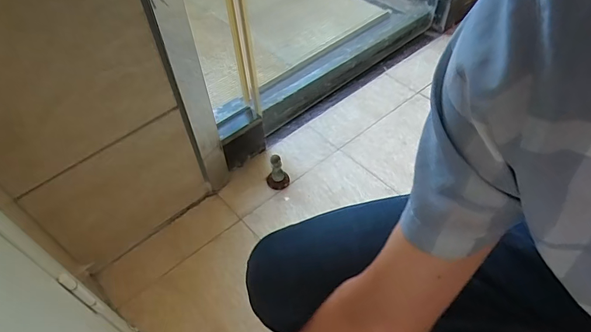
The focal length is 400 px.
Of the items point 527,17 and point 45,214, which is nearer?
point 527,17

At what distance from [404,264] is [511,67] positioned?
16.2cm

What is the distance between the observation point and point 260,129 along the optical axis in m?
0.915

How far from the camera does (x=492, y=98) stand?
0.697 ft

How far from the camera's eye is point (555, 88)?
200 mm

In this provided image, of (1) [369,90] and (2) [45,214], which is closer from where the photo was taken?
(2) [45,214]

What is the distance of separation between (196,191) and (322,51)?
0.615m

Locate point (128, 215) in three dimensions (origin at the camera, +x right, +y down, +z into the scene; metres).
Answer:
(-0.328, 0.097, 0.757)

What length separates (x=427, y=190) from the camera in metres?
0.281

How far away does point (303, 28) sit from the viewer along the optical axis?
126.2cm

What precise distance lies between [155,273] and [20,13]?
0.509m

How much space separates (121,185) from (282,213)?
332mm

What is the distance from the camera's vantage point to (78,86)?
55.7cm

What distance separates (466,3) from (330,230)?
1.048 meters

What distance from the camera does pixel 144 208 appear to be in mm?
776

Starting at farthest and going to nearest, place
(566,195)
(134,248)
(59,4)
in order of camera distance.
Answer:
(134,248) > (59,4) > (566,195)

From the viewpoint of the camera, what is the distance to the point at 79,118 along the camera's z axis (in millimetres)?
588

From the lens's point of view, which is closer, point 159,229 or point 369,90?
point 159,229

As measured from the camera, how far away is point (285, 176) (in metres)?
0.918

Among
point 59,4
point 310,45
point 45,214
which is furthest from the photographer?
point 310,45

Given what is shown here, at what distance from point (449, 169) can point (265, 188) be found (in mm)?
657

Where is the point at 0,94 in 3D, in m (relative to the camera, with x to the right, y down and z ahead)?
(-0.391, -0.095, 0.508)

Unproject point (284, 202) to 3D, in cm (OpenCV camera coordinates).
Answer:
(-2.6, 8.0, 87.1)
